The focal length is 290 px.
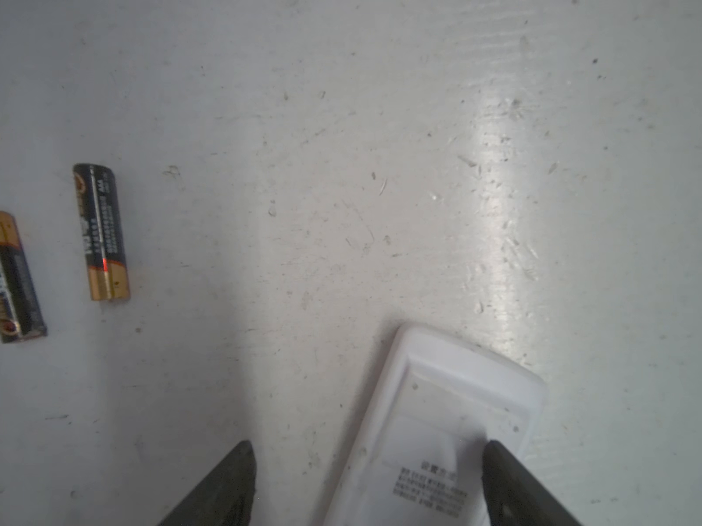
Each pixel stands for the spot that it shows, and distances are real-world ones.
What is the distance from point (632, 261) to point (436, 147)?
80 mm

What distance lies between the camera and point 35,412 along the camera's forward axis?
0.11 m

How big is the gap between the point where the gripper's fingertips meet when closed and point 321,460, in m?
0.03

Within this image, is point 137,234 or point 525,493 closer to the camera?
point 525,493

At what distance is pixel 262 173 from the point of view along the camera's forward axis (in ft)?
0.36

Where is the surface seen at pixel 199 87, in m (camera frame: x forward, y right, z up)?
(0.111, -0.053, 0.057)

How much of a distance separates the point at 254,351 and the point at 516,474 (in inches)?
3.56

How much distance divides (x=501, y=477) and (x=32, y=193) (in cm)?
17.9

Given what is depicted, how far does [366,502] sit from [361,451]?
17mm

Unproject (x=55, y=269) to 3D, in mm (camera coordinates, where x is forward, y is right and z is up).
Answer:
(114, -108, -3)

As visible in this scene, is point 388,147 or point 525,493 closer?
point 525,493

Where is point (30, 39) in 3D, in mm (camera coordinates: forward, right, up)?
(114, -111, 71)

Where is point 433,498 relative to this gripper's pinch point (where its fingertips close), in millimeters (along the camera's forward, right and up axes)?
(4, 24, -17)

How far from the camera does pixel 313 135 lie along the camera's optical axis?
0.11 metres

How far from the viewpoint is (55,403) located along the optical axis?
0.11m

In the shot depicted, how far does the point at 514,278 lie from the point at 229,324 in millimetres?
106

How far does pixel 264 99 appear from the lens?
4.31 inches

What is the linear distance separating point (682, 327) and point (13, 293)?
0.24 meters

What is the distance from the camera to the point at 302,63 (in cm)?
10.9

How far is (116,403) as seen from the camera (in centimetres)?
11.3

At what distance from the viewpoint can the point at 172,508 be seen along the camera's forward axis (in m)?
0.11

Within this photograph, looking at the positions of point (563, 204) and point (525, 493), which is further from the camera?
point (563, 204)

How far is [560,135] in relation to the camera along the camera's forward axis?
0.342ft

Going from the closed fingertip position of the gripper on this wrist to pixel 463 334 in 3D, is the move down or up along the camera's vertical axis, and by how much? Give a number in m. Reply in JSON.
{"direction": "up", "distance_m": 0.033}

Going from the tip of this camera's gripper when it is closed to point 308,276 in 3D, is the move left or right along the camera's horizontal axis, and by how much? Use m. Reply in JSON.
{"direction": "left", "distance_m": 0.018}
